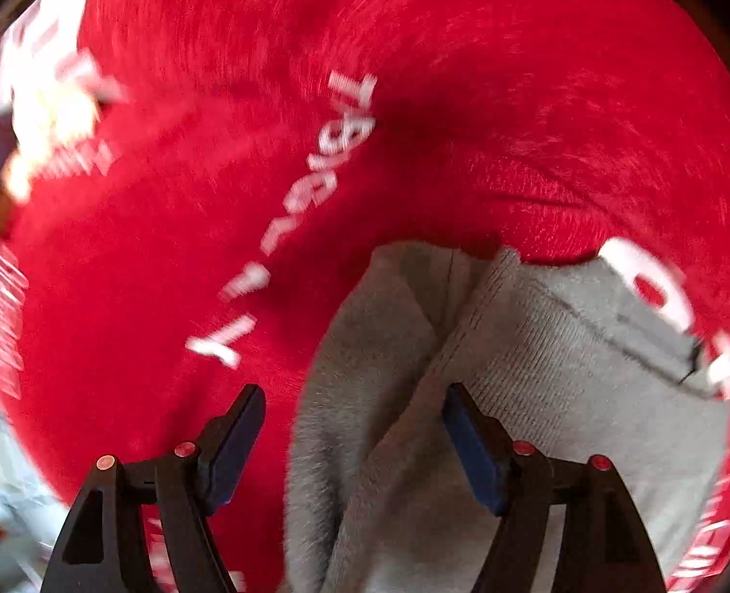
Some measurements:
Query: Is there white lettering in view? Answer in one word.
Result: Yes
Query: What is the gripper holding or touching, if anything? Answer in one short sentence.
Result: The gripper isn't clearly holding anything; its open fingers are over grey and red fabric.
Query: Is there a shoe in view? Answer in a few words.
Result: No, no shoe is visible.
Query: From the camera's viewpoint, is the grey garment at <531, 369> closer in than the red cover at <215, 174>? Return a boolean.
Result: True
